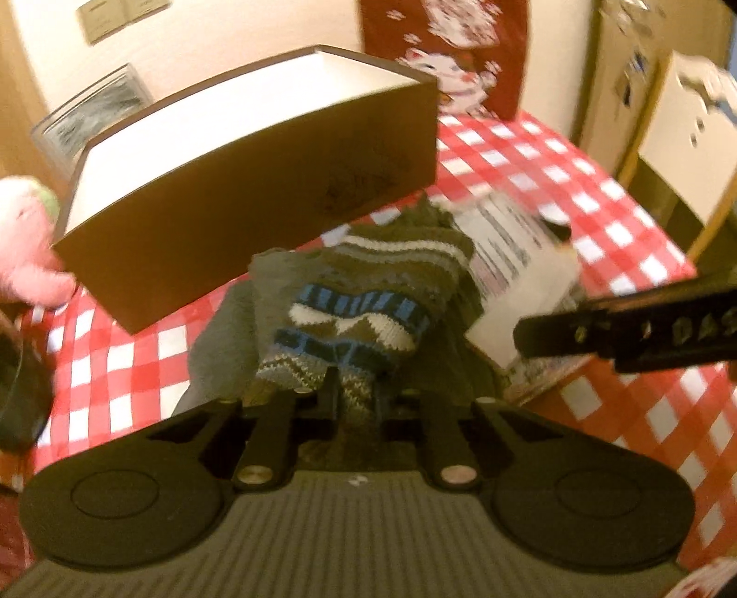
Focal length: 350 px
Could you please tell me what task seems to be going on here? The gripper seems to be picking up or moving a patterned knit item from the things on the table.
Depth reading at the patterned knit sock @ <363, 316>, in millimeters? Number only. 163
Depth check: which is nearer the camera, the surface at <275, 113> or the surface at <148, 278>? surface at <148, 278>
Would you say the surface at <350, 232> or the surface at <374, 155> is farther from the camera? surface at <374, 155>
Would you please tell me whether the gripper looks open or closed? Mostly closed, with a small gap
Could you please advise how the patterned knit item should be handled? Grip it gently but firmly by a fold of the fabric, so the knit doesn't snag or stretch.
